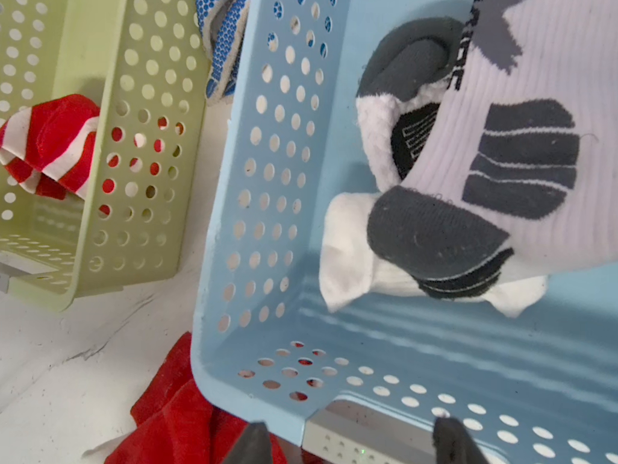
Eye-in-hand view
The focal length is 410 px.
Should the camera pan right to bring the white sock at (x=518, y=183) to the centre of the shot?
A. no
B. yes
B
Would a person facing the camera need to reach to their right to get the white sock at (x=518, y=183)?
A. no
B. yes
A
